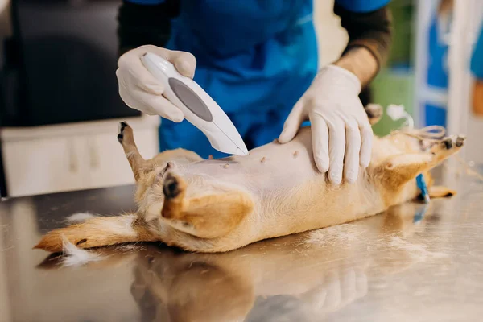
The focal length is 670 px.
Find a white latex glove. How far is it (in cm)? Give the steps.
Pixel: (334, 124)
Opposite edges: (323, 68), (348, 181)
Apparent span = sqrt((348 - 323)**2 + (181 - 68)**2) = 116 px
Actual span ~ 18.7 cm
Distance from the camera = focal length * actual span / apparent span = 670 * 18.7 / 116 = 108.0 cm
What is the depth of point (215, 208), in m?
0.941
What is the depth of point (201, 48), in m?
1.341
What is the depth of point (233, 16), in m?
1.252
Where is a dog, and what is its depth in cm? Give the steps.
Pixel: (256, 192)
Opposite edges: (34, 247), (462, 144)
Apparent span = sqrt((462 - 34)**2 + (247 - 144)**2) = 440 px
Actual span ~ 67.2 cm
Distance from the camera = focal length * actual span / apparent span = 670 * 67.2 / 440 = 102.3 cm
